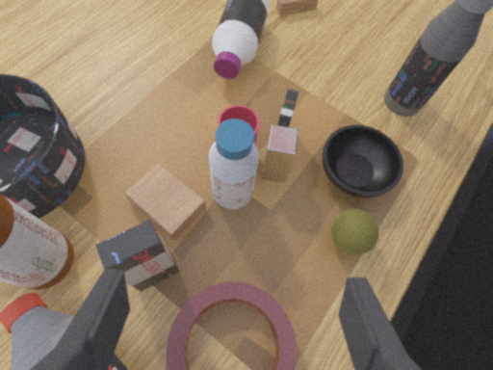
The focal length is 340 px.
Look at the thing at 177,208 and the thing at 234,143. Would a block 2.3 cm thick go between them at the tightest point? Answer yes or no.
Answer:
no
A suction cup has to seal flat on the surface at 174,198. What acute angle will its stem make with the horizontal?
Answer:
90°
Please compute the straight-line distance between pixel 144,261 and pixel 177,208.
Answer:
8.6 cm
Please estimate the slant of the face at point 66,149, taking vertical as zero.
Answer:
0°
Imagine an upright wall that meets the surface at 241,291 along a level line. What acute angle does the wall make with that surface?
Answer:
90°
